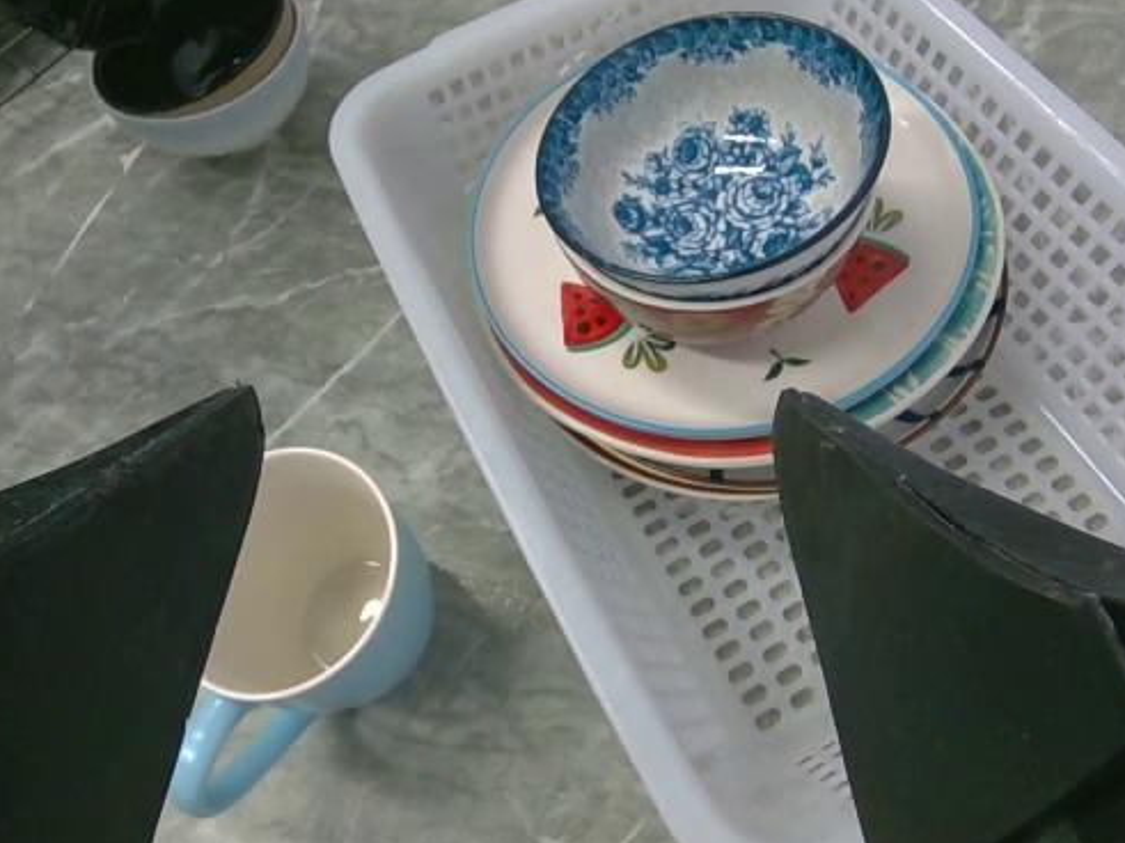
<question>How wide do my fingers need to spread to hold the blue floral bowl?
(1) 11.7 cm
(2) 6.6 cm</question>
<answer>1</answer>
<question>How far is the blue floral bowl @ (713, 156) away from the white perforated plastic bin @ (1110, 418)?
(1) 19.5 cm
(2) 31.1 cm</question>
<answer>1</answer>
